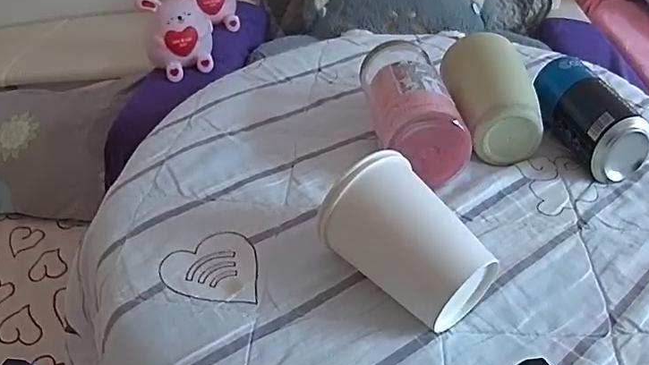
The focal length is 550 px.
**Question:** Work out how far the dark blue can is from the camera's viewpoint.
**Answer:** 37.7 centimetres

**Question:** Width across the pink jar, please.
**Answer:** 6.1 centimetres

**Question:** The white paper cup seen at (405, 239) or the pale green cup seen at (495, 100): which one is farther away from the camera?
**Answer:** The pale green cup

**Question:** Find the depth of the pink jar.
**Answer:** 37.5 centimetres

